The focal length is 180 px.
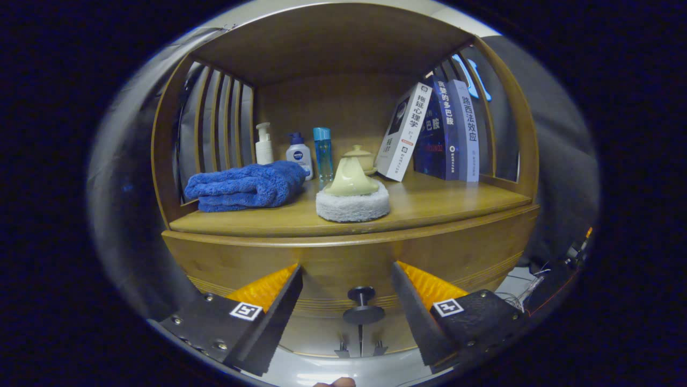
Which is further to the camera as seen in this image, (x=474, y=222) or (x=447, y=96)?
(x=447, y=96)

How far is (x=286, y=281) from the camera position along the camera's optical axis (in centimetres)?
10.9

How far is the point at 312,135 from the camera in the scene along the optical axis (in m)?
0.451

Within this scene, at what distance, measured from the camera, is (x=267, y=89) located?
0.397 metres

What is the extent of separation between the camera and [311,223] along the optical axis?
15.8 cm

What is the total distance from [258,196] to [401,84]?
53.0 centimetres

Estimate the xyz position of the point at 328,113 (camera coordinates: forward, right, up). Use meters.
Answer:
(0.435, -0.052, 0.280)

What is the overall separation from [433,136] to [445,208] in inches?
9.67

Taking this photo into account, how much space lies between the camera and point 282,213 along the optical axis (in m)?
0.192

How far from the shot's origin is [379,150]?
45.1 centimetres

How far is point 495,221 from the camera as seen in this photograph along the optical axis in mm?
138

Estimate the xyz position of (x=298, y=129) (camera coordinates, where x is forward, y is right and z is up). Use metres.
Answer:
(0.446, -0.139, 0.230)

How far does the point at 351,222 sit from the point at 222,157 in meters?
0.325

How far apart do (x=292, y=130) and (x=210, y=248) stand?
0.420 m

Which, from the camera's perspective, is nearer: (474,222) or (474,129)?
(474,222)

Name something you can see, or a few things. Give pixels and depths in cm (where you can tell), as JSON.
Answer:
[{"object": "drawer knob", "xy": [363, 308]}, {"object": "countertop", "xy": [450, 201], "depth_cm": 19.0}, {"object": "folded blue towel", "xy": [247, 186], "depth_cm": 19.0}, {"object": "lidded pot", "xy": [360, 158]}, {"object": "pale scrubber", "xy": [352, 198], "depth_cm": 15.7}]

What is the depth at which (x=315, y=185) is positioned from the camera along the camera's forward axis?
0.360m

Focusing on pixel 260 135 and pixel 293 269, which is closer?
pixel 293 269
